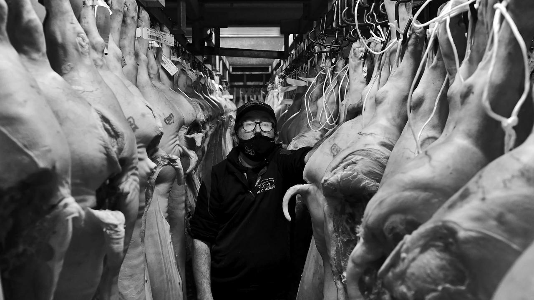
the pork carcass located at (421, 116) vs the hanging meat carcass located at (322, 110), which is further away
the hanging meat carcass

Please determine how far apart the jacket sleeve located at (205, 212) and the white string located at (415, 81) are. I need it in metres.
about 1.60 m

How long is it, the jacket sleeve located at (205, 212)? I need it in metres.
about 0.33 m

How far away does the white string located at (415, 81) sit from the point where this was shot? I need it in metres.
about 2.54 m

